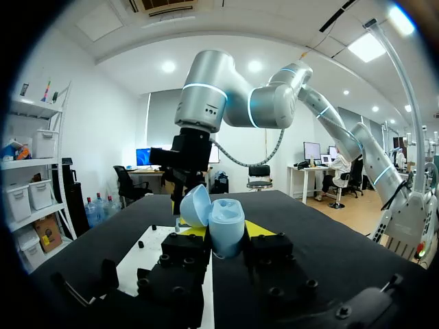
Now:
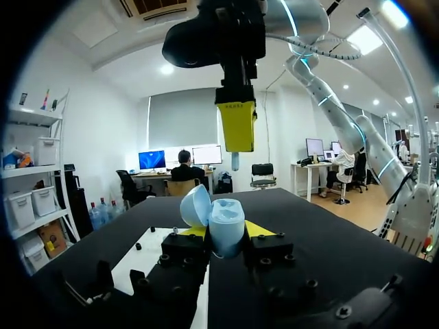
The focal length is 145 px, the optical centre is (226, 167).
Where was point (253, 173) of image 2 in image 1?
[250, 174]
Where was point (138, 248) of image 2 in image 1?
[141, 246]
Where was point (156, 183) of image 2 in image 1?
[153, 180]
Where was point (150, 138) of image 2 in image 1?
[148, 134]
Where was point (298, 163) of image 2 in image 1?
[295, 166]
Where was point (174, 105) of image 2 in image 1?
[174, 103]
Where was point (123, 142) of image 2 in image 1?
[121, 138]
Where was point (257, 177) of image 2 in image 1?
[253, 178]
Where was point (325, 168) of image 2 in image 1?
[321, 172]
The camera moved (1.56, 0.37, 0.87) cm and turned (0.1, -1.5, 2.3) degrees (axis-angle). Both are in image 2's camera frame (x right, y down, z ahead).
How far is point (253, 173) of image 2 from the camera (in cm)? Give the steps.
Same point in image 1: (250, 174)
Lens distortion: small
Without the rotation = (250, 174) rotated by (-0.1, 1.5, -2.3) degrees = (254, 173)
Shift in x = 254 - 253 = 1 px, too small to triangulate
Estimated depth ≈ 203.8 cm
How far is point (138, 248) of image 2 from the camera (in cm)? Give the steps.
Same point in image 1: (141, 246)
Lens distortion: too large to triangulate
Estimated depth ≈ 20.7 cm
